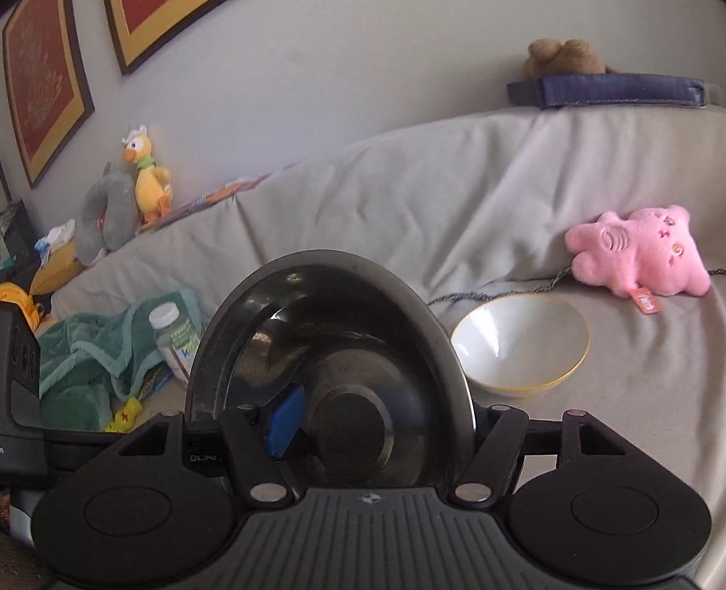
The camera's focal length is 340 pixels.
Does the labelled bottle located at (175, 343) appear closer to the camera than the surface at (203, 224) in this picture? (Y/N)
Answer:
Y
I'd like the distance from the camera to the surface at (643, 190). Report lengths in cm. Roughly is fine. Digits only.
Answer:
41
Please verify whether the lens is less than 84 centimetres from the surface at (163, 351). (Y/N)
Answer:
Y
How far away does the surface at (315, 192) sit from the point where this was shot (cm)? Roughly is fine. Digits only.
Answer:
57
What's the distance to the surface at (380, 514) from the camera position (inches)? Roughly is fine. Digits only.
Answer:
2
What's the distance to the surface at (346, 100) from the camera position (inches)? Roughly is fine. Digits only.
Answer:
27
